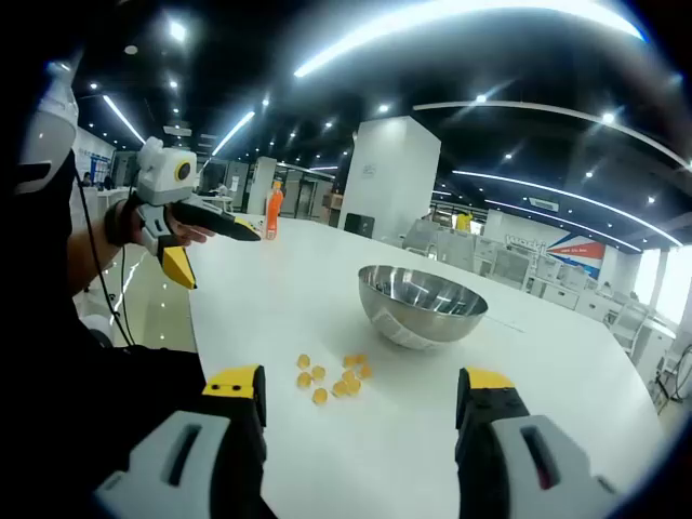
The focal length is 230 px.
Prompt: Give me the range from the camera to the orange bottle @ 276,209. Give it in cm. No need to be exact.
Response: Around 85 centimeters

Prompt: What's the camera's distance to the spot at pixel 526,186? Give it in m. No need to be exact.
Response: Around 4.20 meters

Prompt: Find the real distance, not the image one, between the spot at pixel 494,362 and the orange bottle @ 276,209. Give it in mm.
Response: Around 863 millimeters

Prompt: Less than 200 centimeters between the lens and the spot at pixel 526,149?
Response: No

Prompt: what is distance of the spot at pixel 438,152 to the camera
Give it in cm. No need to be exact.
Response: Around 354 centimeters

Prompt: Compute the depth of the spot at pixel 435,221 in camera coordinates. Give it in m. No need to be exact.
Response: Around 2.60 meters

